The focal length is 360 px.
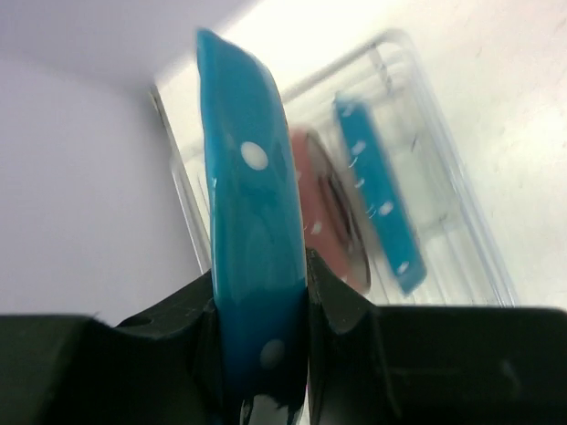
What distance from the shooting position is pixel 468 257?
0.39 m

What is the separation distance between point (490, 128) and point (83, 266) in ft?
1.59

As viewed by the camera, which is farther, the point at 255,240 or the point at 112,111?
the point at 112,111

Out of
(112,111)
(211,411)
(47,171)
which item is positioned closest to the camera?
(211,411)

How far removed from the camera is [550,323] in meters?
0.03

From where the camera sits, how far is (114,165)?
515mm

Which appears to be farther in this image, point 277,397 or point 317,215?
point 317,215

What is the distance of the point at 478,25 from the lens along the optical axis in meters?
0.38

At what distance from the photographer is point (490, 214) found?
14.95 inches

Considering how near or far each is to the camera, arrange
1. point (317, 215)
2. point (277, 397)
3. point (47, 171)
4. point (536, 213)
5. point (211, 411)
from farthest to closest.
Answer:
point (47, 171), point (536, 213), point (317, 215), point (277, 397), point (211, 411)

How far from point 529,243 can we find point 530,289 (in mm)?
47

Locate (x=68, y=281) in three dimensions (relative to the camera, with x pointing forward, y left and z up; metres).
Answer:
(0.398, 0.241, -0.077)

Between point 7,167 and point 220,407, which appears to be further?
point 7,167

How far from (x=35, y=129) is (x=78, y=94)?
0.10 metres

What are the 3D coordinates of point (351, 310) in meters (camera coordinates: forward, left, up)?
(0.080, -0.015, -0.022)

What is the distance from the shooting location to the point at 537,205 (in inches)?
14.17

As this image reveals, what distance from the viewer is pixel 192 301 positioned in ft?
0.29

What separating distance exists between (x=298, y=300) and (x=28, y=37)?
1.740 ft

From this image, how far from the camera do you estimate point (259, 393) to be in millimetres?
97

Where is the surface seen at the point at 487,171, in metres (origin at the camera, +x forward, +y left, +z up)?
(0.381, -0.220, 0.044)

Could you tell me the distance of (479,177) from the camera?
0.38m

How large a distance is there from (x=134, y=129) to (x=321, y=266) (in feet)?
1.79

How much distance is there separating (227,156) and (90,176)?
0.45 meters
